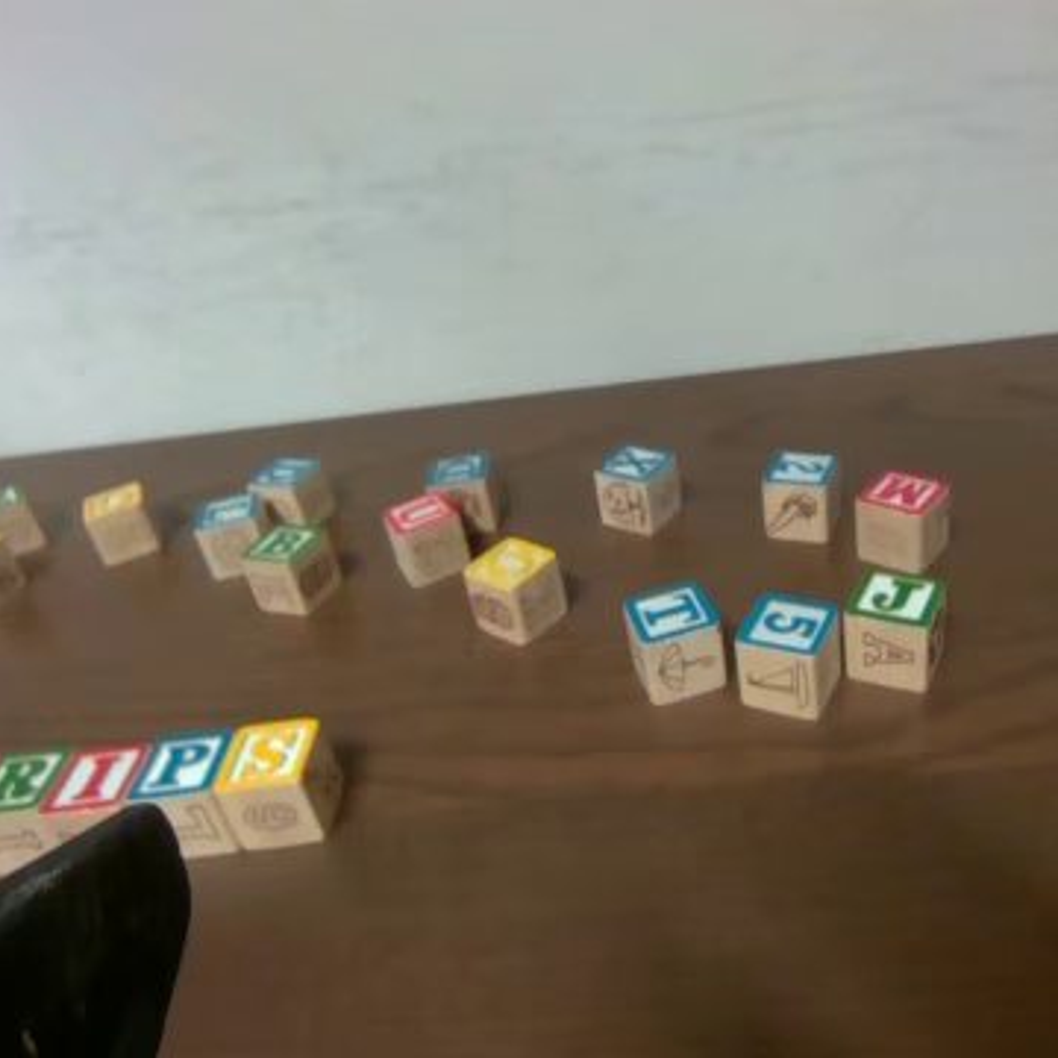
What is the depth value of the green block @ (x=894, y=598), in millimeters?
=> around 343 mm
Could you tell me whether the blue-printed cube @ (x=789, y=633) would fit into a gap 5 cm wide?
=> yep
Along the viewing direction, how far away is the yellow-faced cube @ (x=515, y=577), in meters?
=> around 0.390 m
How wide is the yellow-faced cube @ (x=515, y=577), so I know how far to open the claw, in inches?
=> around 1.6 in
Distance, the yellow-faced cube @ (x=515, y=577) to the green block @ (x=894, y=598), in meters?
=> around 0.150 m
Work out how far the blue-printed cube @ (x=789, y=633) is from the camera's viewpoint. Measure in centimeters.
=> around 33.6 cm
